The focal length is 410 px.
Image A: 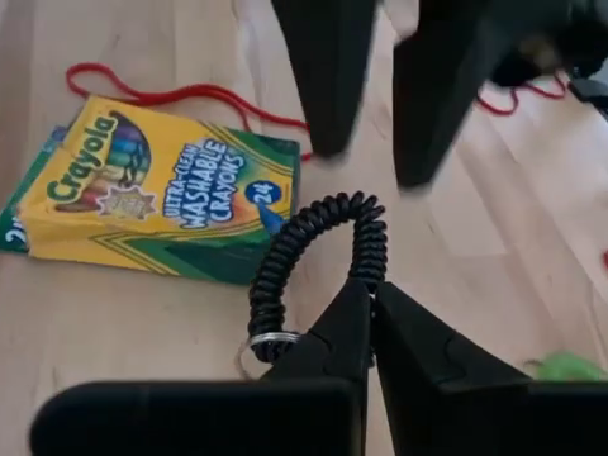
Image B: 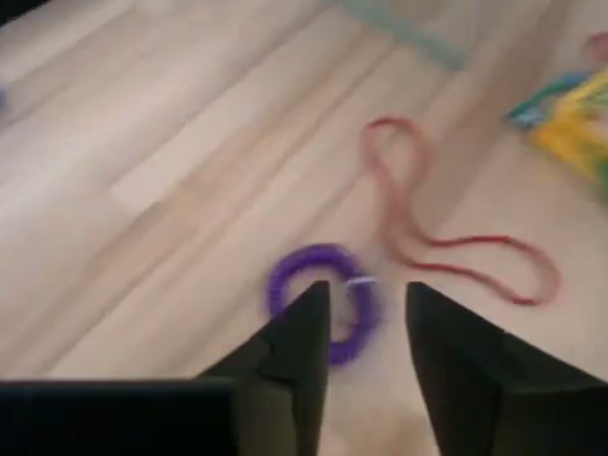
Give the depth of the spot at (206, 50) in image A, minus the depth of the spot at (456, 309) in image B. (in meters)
0.193 m

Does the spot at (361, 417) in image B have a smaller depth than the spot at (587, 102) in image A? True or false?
True

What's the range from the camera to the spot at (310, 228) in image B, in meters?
Approx. 0.199 m

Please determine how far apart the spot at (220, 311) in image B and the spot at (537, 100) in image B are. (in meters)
Approx. 0.223 m

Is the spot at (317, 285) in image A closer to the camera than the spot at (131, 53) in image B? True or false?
True

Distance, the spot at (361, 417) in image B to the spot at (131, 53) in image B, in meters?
Approx. 0.233 m

